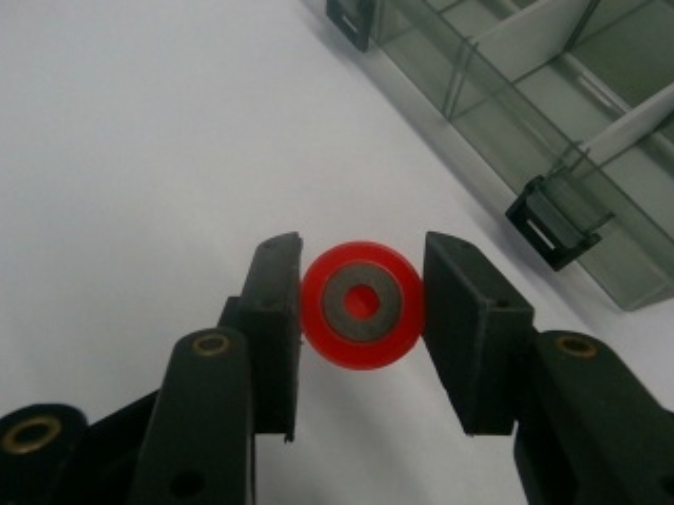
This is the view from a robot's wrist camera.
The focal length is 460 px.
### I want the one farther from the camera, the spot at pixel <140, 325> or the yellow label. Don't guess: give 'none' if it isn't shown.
none

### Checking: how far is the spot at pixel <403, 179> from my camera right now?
17.7 cm.

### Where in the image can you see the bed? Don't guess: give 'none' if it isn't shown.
none

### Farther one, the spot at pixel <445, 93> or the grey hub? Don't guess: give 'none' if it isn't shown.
The spot at pixel <445, 93>.

